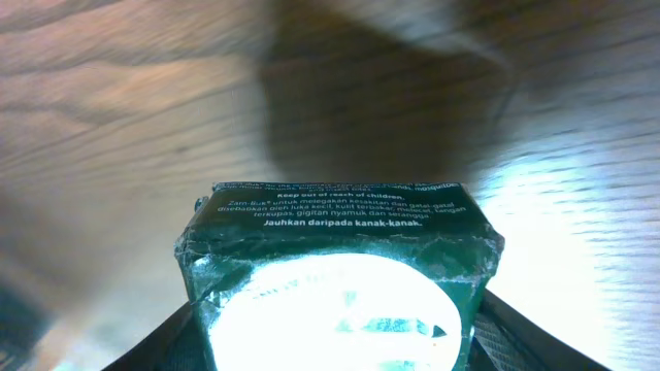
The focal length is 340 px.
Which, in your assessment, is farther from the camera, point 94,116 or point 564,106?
point 94,116

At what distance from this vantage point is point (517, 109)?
77mm

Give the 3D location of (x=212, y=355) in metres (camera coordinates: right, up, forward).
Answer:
(-0.024, -0.036, 0.069)

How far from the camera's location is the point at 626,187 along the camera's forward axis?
0.264 feet

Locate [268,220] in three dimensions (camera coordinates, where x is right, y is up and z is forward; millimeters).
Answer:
(-11, -7, 64)

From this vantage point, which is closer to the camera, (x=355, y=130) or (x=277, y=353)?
(x=277, y=353)

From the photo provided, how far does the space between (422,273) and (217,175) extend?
0.301ft

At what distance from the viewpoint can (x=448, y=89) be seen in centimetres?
7.9

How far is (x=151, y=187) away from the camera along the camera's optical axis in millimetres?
148

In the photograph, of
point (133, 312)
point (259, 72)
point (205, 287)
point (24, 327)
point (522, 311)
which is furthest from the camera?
point (24, 327)

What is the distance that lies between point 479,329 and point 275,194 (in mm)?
50

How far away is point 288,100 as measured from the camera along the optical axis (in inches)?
3.75

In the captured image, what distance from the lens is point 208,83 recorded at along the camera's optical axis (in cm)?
10.0

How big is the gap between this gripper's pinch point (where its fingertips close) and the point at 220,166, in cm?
6.4

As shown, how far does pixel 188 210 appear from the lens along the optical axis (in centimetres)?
15.1

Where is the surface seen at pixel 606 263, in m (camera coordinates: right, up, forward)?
(0.082, -0.023, 0.097)

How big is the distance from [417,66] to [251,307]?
0.064 m

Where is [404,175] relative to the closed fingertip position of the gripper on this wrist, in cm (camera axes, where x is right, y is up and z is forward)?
(2.3, 3.7, 0.5)

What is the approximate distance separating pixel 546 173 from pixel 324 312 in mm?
66

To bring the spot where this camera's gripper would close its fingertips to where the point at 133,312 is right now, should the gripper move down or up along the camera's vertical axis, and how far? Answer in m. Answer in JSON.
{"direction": "down", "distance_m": 0.077}

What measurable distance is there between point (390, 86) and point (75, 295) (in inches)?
14.36

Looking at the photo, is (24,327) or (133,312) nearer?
(133,312)

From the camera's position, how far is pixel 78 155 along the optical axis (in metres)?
0.149

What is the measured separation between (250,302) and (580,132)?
8.1cm

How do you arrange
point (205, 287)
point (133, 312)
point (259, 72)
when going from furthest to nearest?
point (133, 312), point (259, 72), point (205, 287)

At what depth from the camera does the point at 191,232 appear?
6.2 cm

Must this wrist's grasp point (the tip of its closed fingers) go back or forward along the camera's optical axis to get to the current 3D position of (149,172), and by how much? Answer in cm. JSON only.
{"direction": "forward", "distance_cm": 4.6}
